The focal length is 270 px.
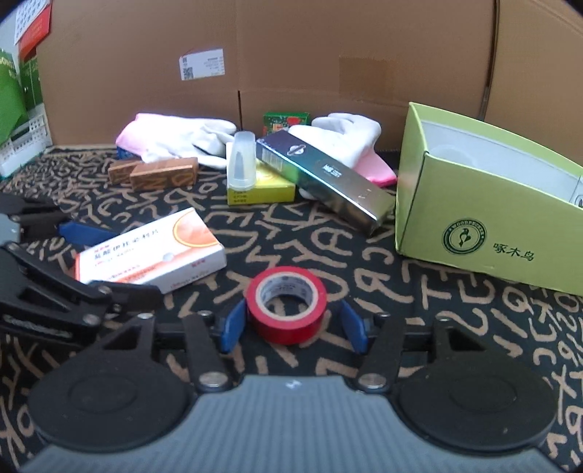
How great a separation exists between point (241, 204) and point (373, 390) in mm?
225

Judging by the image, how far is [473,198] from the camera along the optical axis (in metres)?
0.148

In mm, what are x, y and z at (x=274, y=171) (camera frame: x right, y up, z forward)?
(-19, 65, 268)

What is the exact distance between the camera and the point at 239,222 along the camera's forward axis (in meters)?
0.234

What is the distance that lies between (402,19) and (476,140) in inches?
6.60

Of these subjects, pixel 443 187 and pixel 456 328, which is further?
pixel 443 187

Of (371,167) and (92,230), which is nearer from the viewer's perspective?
(92,230)

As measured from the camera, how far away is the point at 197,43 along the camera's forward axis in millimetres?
296

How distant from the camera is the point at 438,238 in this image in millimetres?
177

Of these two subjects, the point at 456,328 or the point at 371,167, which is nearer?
the point at 456,328

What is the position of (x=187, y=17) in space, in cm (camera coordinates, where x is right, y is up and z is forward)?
(-15.2, 31.4, 27.0)

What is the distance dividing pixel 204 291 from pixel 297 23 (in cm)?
31.9

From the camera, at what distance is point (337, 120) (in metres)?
0.296

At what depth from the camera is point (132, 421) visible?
3.6 centimetres

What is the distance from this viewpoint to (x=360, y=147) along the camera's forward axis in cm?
26.9

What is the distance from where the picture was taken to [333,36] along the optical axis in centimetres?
26.1

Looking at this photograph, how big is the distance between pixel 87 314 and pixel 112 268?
0.241 ft
